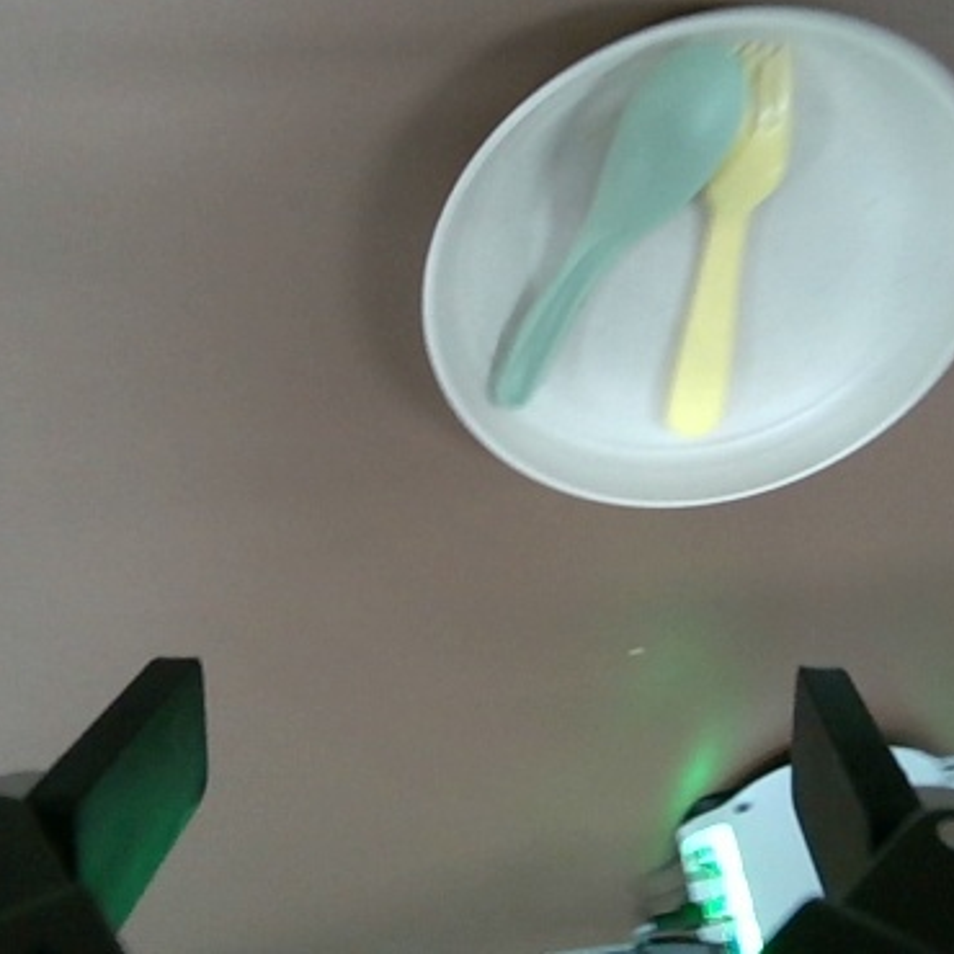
Between the pale yellow fork @ (725, 246) and the image centre, which has the smaller pixel x-coordinate, the centre or the object?
The centre

If the pale yellow fork @ (725, 246) were slid straight up to the top edge of the photo, would it still be in the left half?
No

